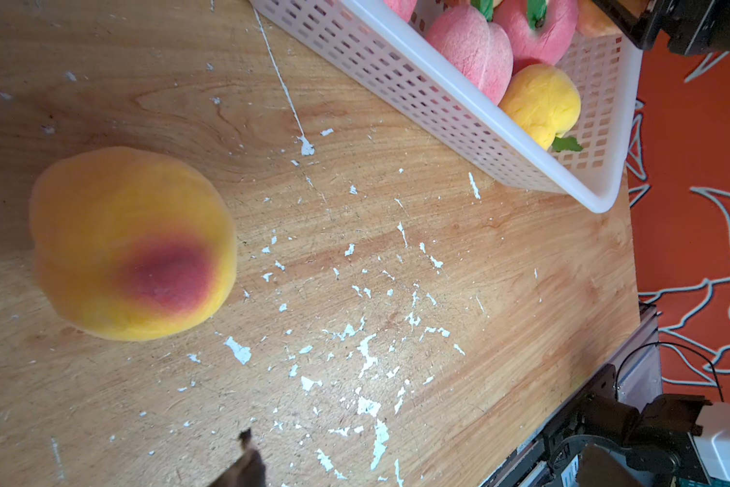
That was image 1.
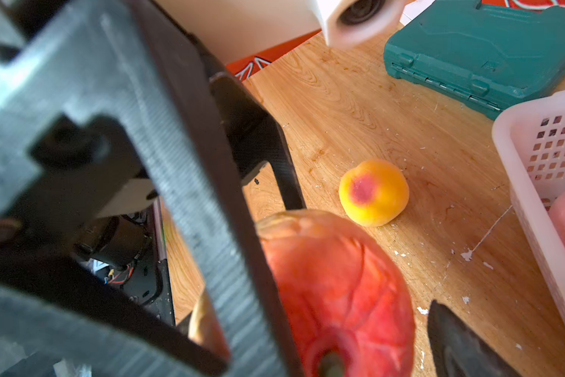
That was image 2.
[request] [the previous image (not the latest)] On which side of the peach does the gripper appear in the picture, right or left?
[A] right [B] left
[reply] [A]
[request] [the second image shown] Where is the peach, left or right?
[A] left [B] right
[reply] [B]
